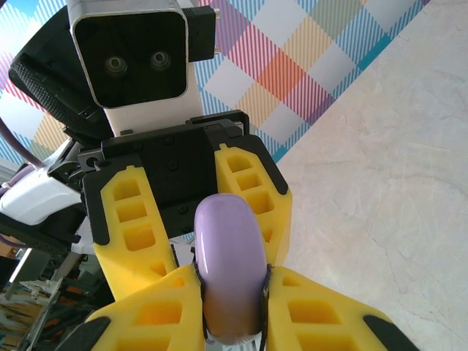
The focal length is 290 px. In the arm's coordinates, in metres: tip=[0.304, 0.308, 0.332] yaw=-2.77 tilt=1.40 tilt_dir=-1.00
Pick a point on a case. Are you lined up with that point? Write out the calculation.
Case: at (228, 248)
Where the gripper would land if lowered straight down: (235, 284)
Gap right in the image ≈ 0.014 m, after correcting for the viewing angle (in raw pixels, the point is left of the landing spot)
Gap up in the image ≈ -0.001 m
Image right, in the arm's axes = (cos(yaw), sin(yaw)) = (cos(-2.77), sin(-2.77)) = (-0.932, -0.363)
Image up, in the arm's axes = (-sin(yaw), cos(yaw)) = (0.363, -0.932)
Move = gap right * image right + gap up * image up = 0.014 * (-0.932, -0.363) + (-0.001) * (0.363, -0.932) = (-0.013, -0.004) m
Target = tip + move = (0.304, 0.308) + (-0.013, -0.004) = (0.291, 0.304) m
Length of the move = sqrt((-0.013)^2 + (-0.004)^2) = 0.014 m
Lined up (within 0.02 m)? 0.014 < 0.02, so yes
